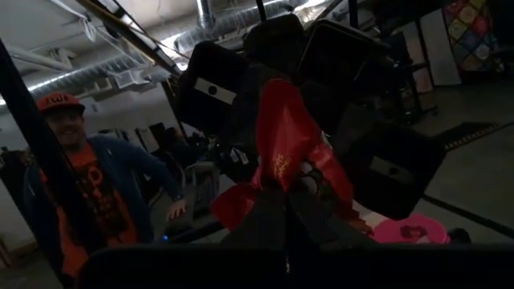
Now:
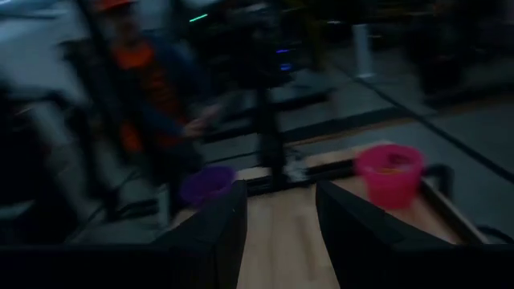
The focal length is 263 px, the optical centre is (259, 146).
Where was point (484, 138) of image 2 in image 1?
[445, 187]
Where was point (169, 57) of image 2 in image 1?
[128, 153]
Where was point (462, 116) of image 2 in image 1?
hidden
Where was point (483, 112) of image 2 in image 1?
hidden
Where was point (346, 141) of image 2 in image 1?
hidden
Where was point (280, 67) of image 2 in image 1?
moved
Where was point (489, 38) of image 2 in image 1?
[412, 102]
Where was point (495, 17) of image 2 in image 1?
[410, 86]
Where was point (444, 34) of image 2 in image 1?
[377, 103]
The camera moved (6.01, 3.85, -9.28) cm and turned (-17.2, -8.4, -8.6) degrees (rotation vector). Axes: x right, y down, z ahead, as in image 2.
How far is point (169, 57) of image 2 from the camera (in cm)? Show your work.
Same point in image 1: (128, 153)
Lens distortion: small
Corrected for the turn = (128, 153) rotated by (17.2, 8.4, 8.6) degrees = (175, 57)
Parallax in x = 175 - 169 = 6 px, too small to triangulate
Depth: about 153.1 cm
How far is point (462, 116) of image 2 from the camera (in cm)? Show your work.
Same point in image 1: hidden, so can't triangulate
Depth: about 267.2 cm
